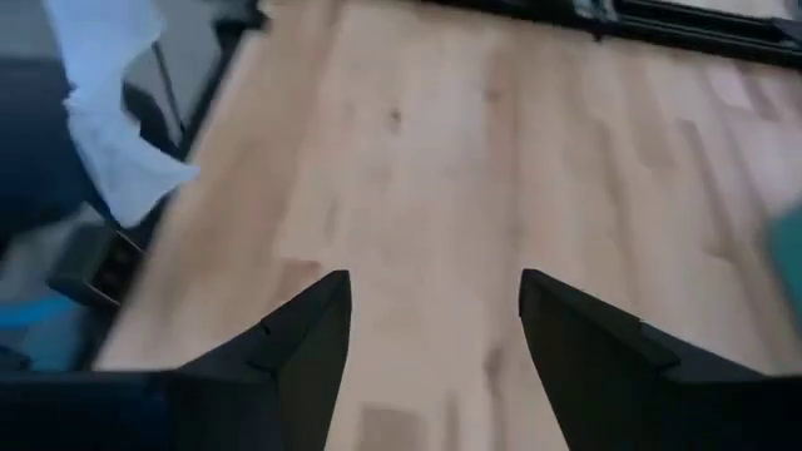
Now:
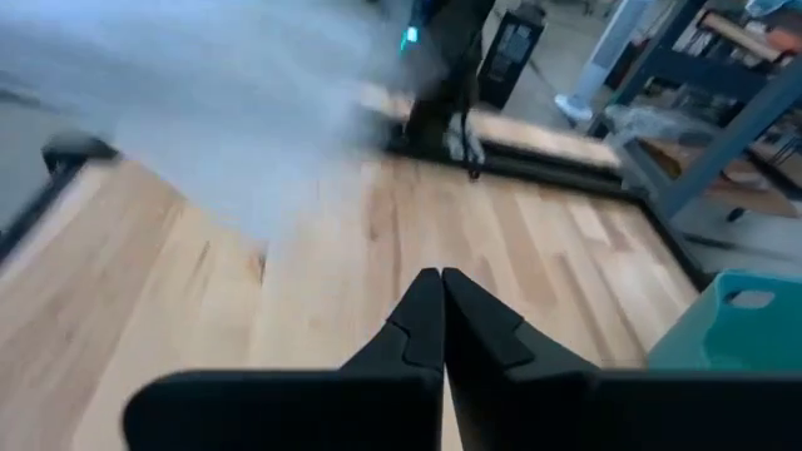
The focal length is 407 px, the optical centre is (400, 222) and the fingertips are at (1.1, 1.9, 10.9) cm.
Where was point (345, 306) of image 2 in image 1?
[470, 159]
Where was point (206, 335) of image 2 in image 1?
[359, 184]
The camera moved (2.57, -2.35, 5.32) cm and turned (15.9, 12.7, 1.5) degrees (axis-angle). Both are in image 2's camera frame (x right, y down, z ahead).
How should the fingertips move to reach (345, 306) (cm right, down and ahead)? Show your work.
Same point in image 1: (470, 159)
Lens distortion: small
Corrected for the turn = (470, 159) rotated by (-15.9, -12.7, -1.5) degrees = (378, 273)
Parallax in x = 378 - 345 = 33 px
Pixels from centre = 378 - 400 = -22 px
Depth = (focal length × move right - pixels from centre × move ahead) / parallax = (407 × 2.57 - (-22) × 5.32) / 33 = (1045.99 - (-117.04)) / 33 = 1163.03 / 33 = 35.2 cm
Right of the camera = (x - centre x) × depth / focal length = (345 - 400) × 35.2 / 407 = -4.8 cm
Down from the camera = (y - centre y) × depth / focal length = (306 - 222) × 35.2 / 407 = 7.3 cm
Offset = (right, down, depth) - fingertips = (-4.8, 7.3, 35.2) - (1.1, 1.9, 10.9) = (-5.9, 5.4, 24.3) cm
Would closing now pinch that exact spot? no
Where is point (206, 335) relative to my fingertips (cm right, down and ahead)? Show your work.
Same point in image 1: (359, 184)
Lens distortion: small
Corrected for the turn = (359, 184) rotated by (-15.9, -12.7, -1.5) degrees = (263, 302)
Parallax in x = 263 - 206 = 57 px
Pixels from centre = 263 - 400 = -137 px
Depth = (focal length × move right - pixels from centre × move ahead) / parallax = (407 × 2.57 - (-137) × 5.32) / 57 = (1045.99 - (-728.84)) / 57 = 1774.83 / 57 = 31.1 cm
Right of the camera = (x - centre x) × depth / focal length = (206 - 400) × 31.1 / 407 = -14.8 cm
Down from the camera = (y - centre y) × depth / focal length = (335 - 222) × 31.1 / 407 = 8.6 cm
Offset = (right, down, depth) - fingertips = (-14.8, 8.6, 31.1) - (1.1, 1.9, 10.9) = (-15.9, 6.7, 20.2) cm
Would closing now pinch that exact spot? no
